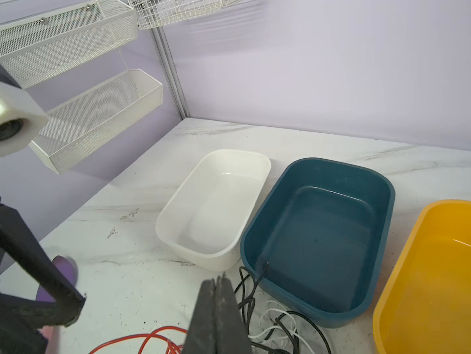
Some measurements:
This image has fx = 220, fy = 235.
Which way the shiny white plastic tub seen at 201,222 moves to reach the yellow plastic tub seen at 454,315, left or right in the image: right.
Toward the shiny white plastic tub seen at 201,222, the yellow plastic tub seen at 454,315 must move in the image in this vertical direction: up.
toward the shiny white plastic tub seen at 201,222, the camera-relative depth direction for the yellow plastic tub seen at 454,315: farther
